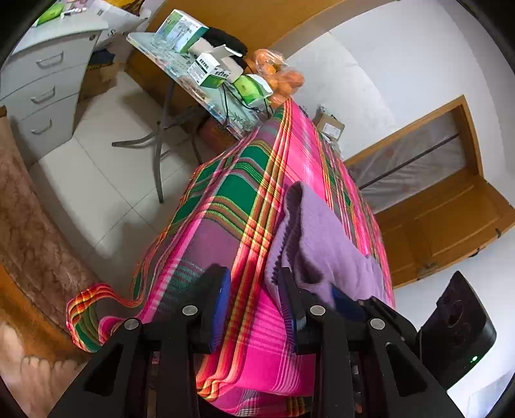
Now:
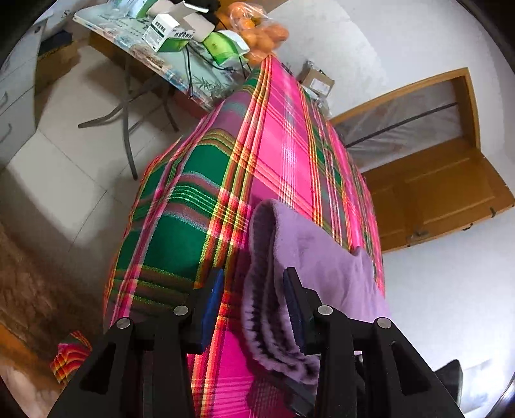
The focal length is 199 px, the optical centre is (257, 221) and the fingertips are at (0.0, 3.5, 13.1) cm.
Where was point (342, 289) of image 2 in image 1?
[356, 277]
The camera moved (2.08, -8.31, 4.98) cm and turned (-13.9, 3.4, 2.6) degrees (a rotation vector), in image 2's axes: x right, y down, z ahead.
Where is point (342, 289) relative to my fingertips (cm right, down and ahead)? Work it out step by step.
Match in image 1: (356, 277)
Lens distortion: noticeable, but triangulation still works here
Without the rotation = (356, 277) rotated by (13.9, -3.4, -2.6) degrees = (340, 223)
Disparity in y = 223 - 289 = -66 px
Pixels from centre = 223 - 221 = 2 px
Depth = (focal length · move down - pixels from centre · move ahead) / disparity = (199 · (-8.31) - 2 · 4.98) / (-66) = (-1653.69 - 9.96) / (-66) = -1663.65 / (-66) = 25.2 cm
Right of the camera ≈ 12.1 cm
Down from the camera ≈ 9.6 cm
From the fingertips = (right, down, depth) - fingertips = (12.1, 9.6, 25.2) - (0.0, 3.5, 13.1) = (12.1, 6.1, 12.1) cm
Between the fingers? no
